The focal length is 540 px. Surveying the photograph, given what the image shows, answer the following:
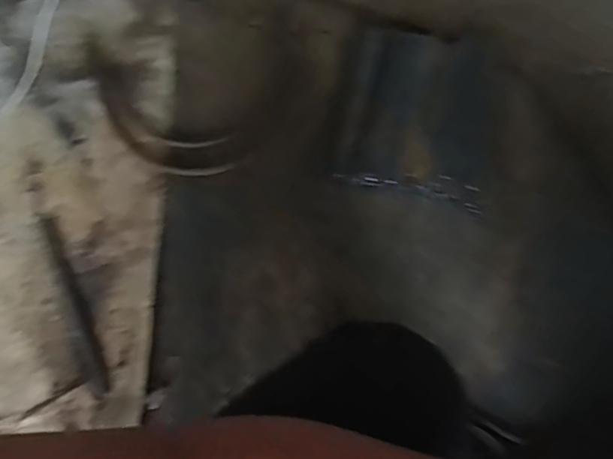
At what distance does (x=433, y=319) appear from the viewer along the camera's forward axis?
806 mm

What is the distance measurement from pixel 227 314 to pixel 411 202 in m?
0.332

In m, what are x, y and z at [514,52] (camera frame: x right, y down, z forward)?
(0.366, -0.312, 0.945)

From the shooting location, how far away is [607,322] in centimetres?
91.4

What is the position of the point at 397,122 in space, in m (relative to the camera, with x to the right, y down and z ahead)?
(0.152, -0.178, 0.890)

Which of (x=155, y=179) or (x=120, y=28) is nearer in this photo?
(x=155, y=179)

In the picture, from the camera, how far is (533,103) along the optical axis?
0.920m

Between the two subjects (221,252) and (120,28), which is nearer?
(221,252)

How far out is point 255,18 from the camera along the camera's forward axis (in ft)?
3.254

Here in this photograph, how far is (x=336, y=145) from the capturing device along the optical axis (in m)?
0.862

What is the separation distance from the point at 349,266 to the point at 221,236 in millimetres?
206

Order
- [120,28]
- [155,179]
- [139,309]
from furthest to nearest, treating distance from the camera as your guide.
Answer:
[120,28], [155,179], [139,309]

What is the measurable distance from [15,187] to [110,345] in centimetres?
32.0

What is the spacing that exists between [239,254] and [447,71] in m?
0.482

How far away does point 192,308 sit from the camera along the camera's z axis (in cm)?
80.1

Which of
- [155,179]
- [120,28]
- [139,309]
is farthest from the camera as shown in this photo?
[120,28]

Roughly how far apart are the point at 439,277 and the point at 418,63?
385 mm

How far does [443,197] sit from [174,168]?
1.452ft

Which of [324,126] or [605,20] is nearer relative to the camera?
[324,126]

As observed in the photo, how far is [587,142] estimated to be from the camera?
0.921 meters

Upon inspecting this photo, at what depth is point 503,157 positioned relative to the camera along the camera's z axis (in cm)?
87.7

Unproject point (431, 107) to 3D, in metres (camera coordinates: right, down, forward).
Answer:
(0.211, -0.205, 0.902)

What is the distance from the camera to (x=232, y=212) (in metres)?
0.837
